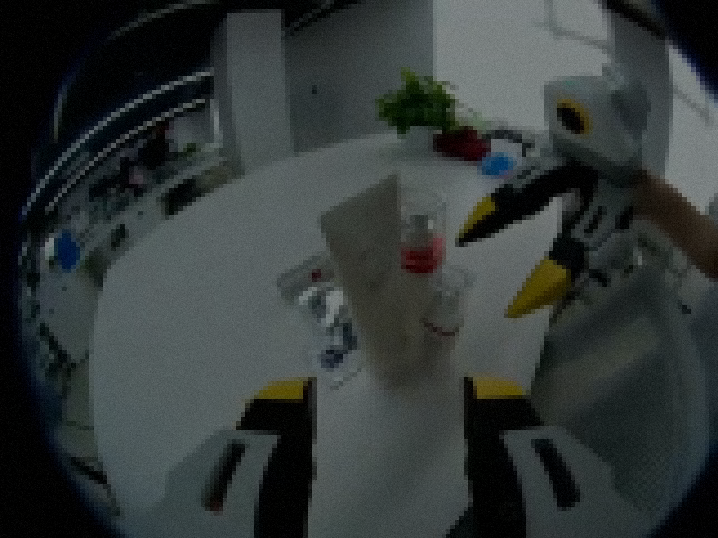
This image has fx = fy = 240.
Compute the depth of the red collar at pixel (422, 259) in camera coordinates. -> 15.8 cm
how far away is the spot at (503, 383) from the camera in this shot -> 8.5 cm
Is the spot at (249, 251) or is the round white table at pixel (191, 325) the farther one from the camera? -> the spot at (249, 251)
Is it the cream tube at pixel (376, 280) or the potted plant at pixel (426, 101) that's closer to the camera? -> the cream tube
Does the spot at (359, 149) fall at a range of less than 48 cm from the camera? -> no
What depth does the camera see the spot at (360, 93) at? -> 202.1 cm
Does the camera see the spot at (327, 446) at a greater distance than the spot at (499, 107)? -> no
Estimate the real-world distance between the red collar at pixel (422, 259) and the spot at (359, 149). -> 101.8 cm
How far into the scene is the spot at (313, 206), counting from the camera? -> 52.5 cm
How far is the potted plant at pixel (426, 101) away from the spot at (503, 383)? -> 98.1 cm
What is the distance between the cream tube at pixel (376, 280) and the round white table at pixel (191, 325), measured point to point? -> 33.4 cm
